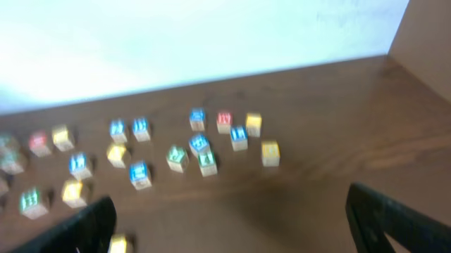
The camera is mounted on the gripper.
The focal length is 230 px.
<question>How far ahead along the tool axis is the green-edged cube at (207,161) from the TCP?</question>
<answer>roughly 28.3 cm</answer>
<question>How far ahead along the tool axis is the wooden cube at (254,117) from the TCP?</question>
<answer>roughly 38.3 cm</answer>
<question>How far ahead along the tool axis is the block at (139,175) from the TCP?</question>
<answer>roughly 26.4 cm</answer>
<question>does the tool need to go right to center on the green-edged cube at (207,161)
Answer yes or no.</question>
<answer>no</answer>
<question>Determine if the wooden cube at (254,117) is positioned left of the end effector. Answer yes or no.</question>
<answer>no</answer>
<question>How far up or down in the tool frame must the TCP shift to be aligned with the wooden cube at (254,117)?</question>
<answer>down by 11.6 cm</answer>
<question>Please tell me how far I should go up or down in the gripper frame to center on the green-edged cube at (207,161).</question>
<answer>down by 16.5 cm</answer>
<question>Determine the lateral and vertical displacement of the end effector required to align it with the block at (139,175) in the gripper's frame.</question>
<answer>left by 15.2 cm and down by 18.2 cm</answer>
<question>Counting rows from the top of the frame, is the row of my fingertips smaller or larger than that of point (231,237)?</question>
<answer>smaller</answer>
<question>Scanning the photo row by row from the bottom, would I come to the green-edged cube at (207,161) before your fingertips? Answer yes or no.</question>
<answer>no</answer>
